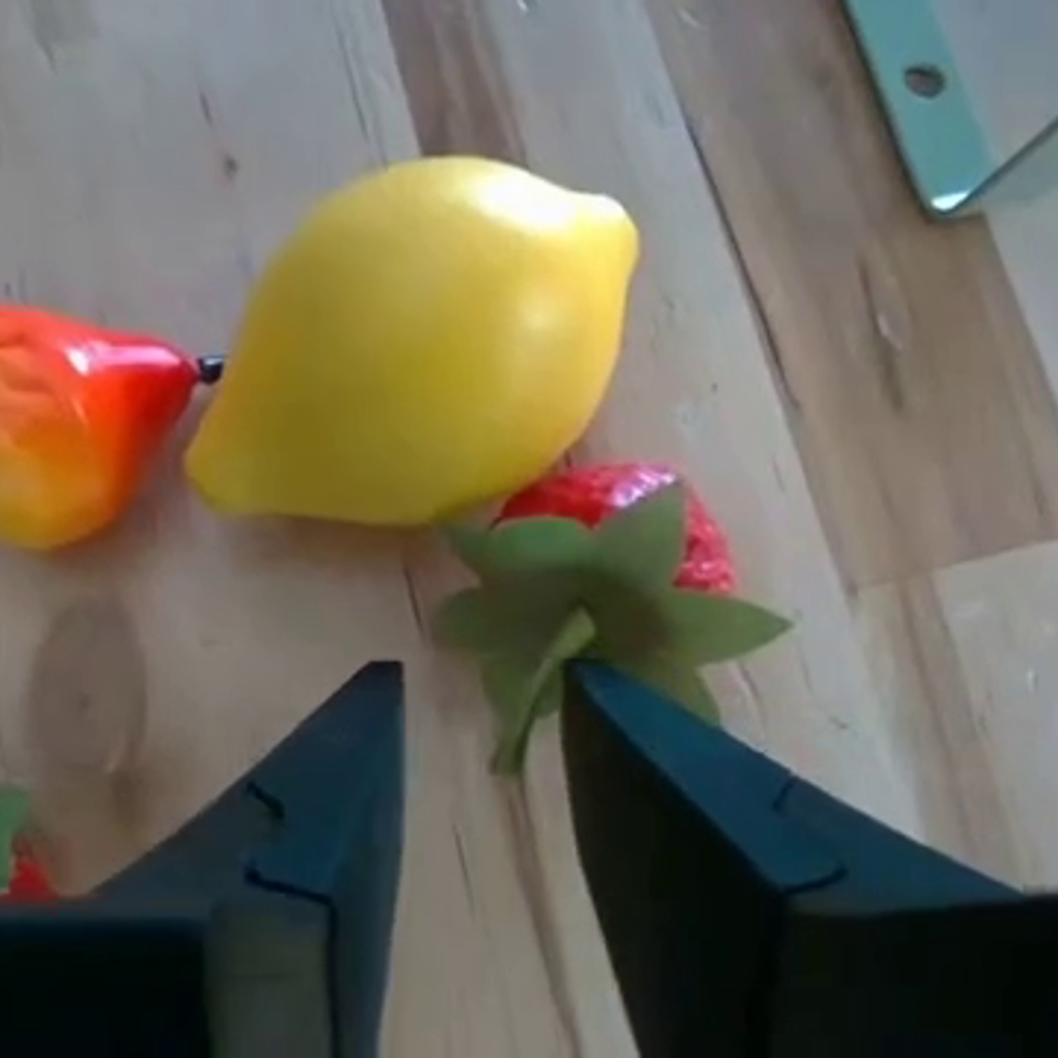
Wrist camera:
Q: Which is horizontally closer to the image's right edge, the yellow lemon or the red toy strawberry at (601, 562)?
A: the red toy strawberry
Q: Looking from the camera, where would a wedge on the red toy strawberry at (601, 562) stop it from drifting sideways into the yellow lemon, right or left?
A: left
